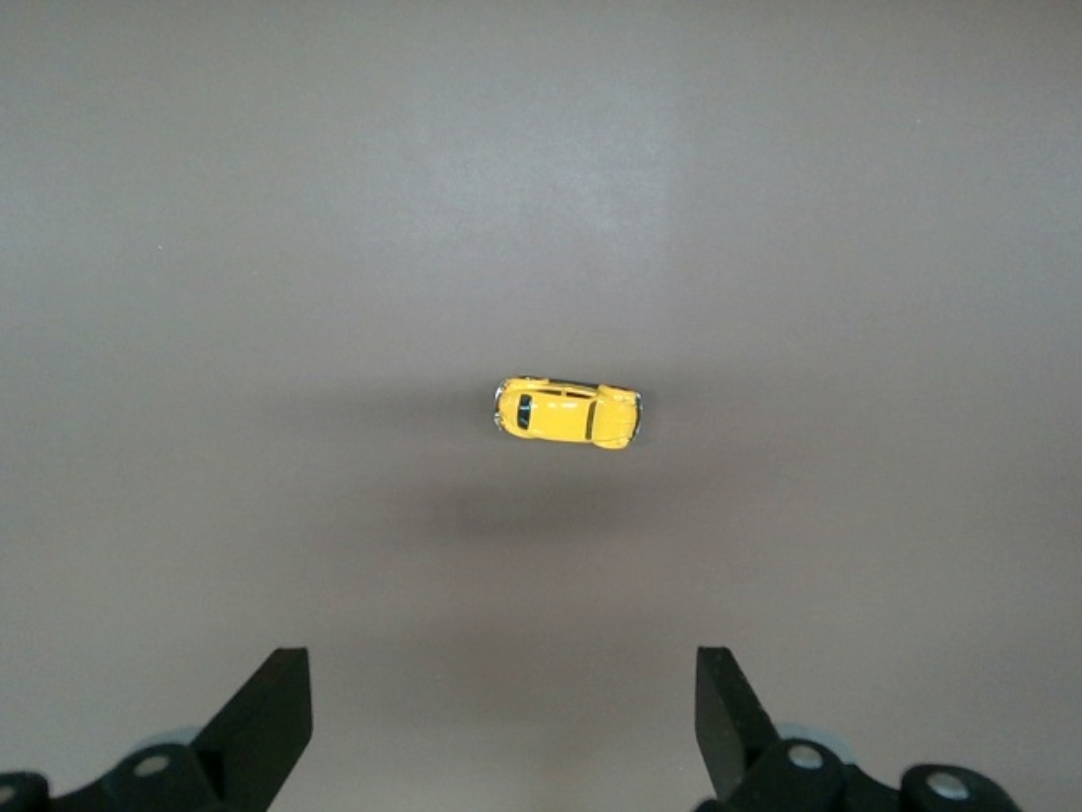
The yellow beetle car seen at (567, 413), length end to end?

Estimated 112 millimeters.

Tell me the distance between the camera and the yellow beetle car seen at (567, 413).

Somewhere near 486 millimeters.

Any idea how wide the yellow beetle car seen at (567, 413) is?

I'd estimate 44 millimeters.

